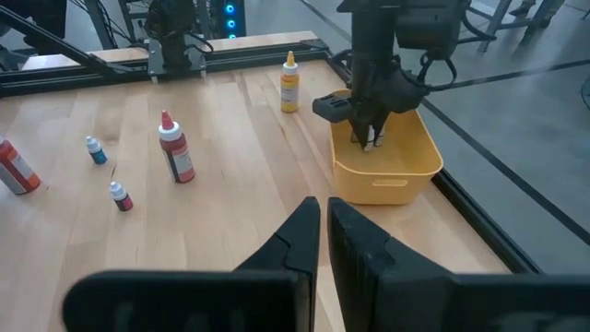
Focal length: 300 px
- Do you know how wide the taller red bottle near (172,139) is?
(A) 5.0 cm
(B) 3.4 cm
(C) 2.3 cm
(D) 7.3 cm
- B
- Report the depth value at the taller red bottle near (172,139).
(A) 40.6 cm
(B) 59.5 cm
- A
